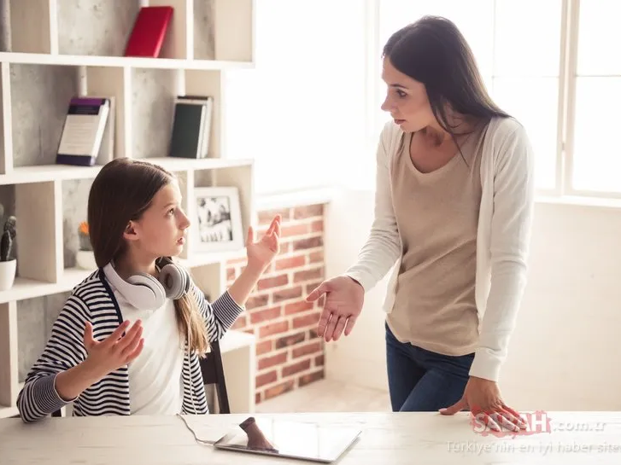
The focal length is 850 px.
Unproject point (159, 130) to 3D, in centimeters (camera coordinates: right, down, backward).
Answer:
(-61, -41, -342)

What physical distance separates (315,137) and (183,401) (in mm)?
2508

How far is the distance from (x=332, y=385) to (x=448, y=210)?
2643mm

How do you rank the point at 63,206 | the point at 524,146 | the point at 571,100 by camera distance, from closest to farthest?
1. the point at 524,146
2. the point at 63,206
3. the point at 571,100

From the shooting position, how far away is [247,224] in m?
3.52

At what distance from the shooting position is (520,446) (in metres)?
1.61

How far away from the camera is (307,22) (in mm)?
4340

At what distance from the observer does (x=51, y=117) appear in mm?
3046

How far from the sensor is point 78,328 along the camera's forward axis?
1.96m

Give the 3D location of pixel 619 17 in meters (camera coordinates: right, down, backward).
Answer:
(1.32, -0.92, -3.62)

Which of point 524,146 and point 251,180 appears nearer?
point 524,146

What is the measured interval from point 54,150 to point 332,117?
6.06 ft

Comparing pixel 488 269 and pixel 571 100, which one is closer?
pixel 488 269

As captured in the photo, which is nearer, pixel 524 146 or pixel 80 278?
pixel 524 146

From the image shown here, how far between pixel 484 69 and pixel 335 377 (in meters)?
1.83

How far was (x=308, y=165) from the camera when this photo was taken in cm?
443

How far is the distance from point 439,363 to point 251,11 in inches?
71.0

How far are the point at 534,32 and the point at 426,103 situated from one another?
2054 mm

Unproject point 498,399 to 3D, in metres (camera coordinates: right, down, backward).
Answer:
(0.41, 0.36, -1.83)

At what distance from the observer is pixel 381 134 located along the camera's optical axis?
2.32m

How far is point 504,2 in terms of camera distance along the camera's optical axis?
12.9ft

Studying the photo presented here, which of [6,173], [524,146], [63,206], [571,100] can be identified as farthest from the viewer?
[571,100]

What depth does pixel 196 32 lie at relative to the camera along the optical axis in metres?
3.54
